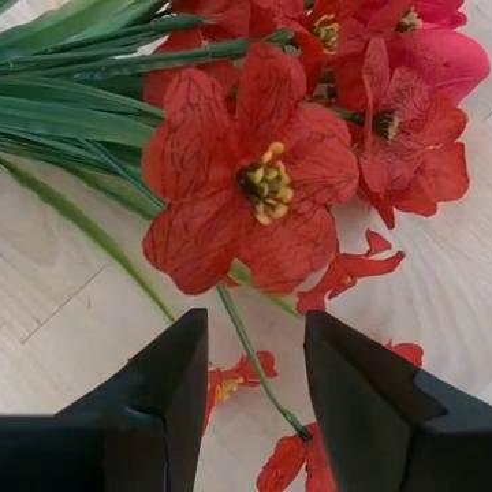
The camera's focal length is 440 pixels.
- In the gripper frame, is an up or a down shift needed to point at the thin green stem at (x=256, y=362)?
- Go down.
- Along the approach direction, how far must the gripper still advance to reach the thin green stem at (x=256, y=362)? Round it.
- Still 0.04 m.
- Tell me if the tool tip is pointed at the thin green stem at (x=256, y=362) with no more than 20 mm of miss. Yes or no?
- no
